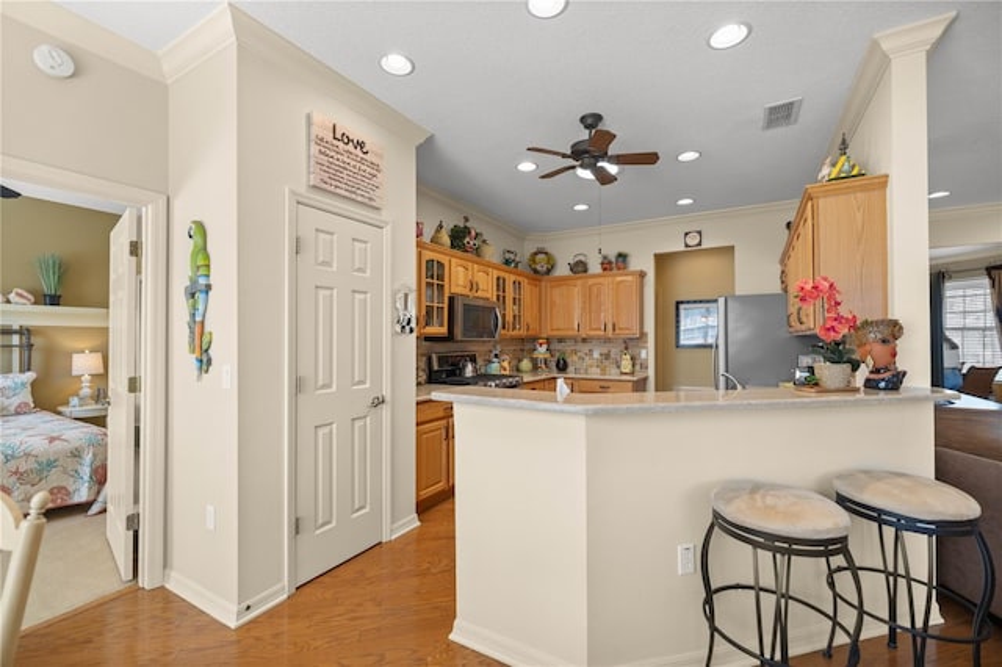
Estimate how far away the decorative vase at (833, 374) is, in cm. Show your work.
Opposite edges: (814, 374), (853, 374)
True size ≈ 16.8 cm
Size in pixels = 853 - 814 = 39 px
Focal length ≈ 440 px
Distance from the camera = focal length × true size / size in pixels = 440 × 16.8 / 39 = 189.5 cm
